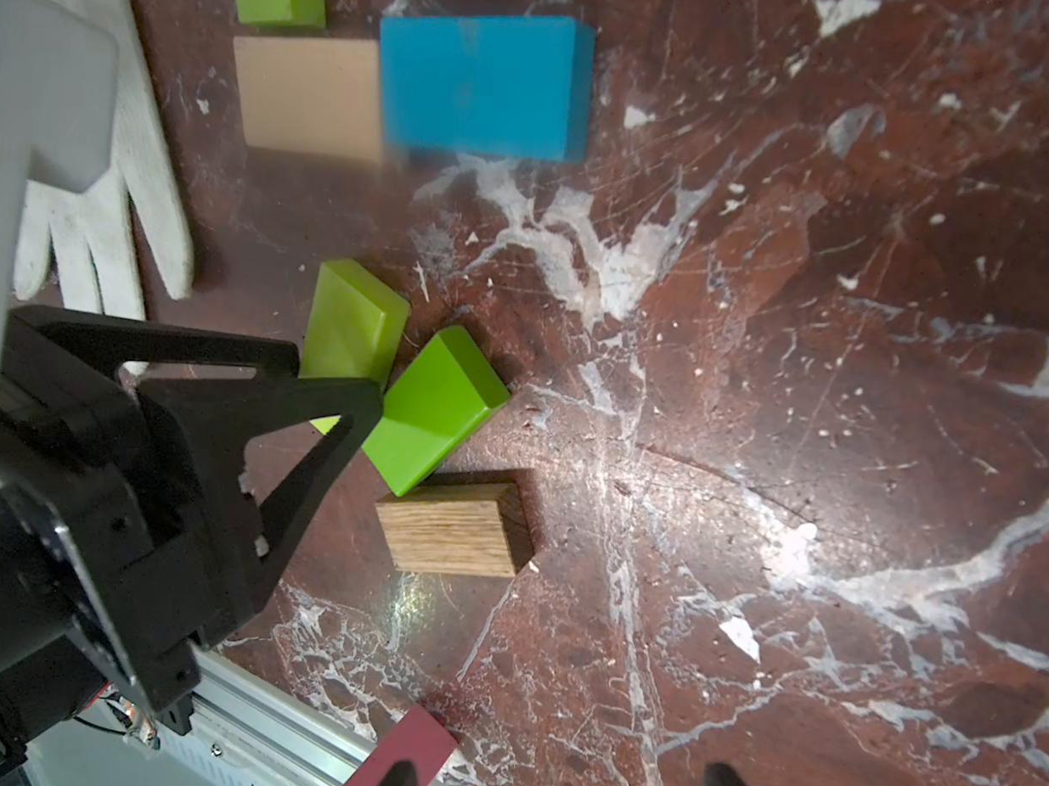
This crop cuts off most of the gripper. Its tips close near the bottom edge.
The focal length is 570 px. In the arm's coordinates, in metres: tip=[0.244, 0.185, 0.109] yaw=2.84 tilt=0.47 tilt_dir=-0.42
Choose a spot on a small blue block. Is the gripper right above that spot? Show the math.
Small blue block: pixel (487, 82)
Where the gripper would land: (709, 507)
Gap right in the image: about -0.068 m
Gap up in the image: about 0.109 m
Image right, in the arm's axes = (cos(yaw), sin(yaw)) = (cos(2.84), sin(2.84)) = (-0.955, 0.297)
Image up, in the arm's axes = (-sin(yaw), cos(yaw)) = (-0.297, -0.955)
Move = gap right * image right + gap up * image up = -0.068 * (-0.955, 0.297) + 0.109 * (-0.297, -0.955) = (0.033, -0.124) m
Goal = tip + move = (0.244, 0.185) + (0.033, -0.124) = (0.277, 0.061) m
Length of the move = sqrt(0.033^2 + (-0.124)^2) = 0.128 m
Lined up (within 0.02 m)? 0.128 >= 0.02, so no
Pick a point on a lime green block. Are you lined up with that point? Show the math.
Lime green block: pixel (448, 394)
Where the gripper would land: (709, 507)
Gap right in the image: about -0.087 m
Gap up in the image: about 0.026 m
Image right, in the arm's axes = (cos(yaw), sin(yaw)) = (cos(2.84), sin(2.84)) = (-0.955, 0.297)
Image up, in the arm's axes = (-sin(yaw), cos(yaw)) = (-0.297, -0.955)
Move = gap right * image right + gap up * image up = -0.087 * (-0.955, 0.297) + 0.026 * (-0.297, -0.955) = (0.075, -0.051) m
Goal = tip + move = (0.244, 0.185) + (0.075, -0.051) = (0.319, 0.134) m
Length of the move = sqrt(0.075^2 + (-0.051)^2) = 0.091 m
Lined up (within 0.02 m)? 0.091 >= 0.02, so no
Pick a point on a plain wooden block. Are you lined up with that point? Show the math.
Plain wooden block: pixel (453, 528)
Where the gripper would land: (709, 507)
Gap right in the image: about -0.088 m
Gap up in the image: about -0.022 m
Image right, in the arm's axes = (cos(yaw), sin(yaw)) = (cos(2.84), sin(2.84)) = (-0.955, 0.297)
Image up, in the arm's axes = (-sin(yaw), cos(yaw)) = (-0.297, -0.955)
Move = gap right * image right + gap up * image up = -0.088 * (-0.955, 0.297) + (-0.022) * (-0.297, -0.955) = (0.091, -0.005) m
Goal = tip + move = (0.244, 0.185) + (0.091, -0.005) = (0.335, 0.180) m
Length of the move = sqrt(0.091^2 + (-0.005)^2) = 0.091 m
Lined up (within 0.02 m)? 0.091 >= 0.02, so no
